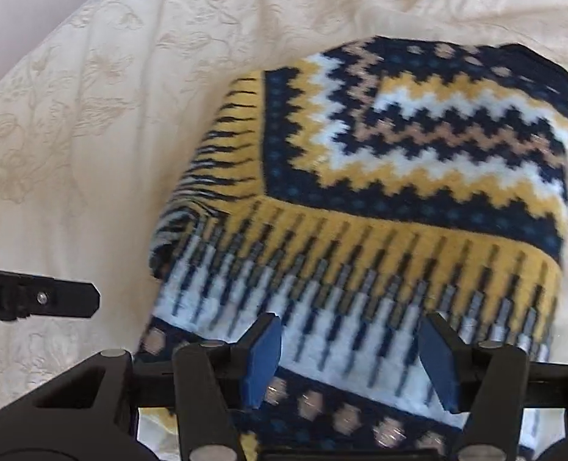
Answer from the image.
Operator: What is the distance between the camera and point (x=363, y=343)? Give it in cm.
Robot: Around 19.3 centimetres.
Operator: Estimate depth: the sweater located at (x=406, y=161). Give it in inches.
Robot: Around 9.2 inches.
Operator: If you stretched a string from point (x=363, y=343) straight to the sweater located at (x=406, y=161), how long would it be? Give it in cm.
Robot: Around 10.0 centimetres.
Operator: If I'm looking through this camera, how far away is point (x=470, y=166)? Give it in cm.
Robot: Around 21.5 centimetres.
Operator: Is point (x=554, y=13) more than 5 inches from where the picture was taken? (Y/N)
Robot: Y.
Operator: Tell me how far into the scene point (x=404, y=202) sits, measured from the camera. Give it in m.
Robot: Around 0.219 metres.
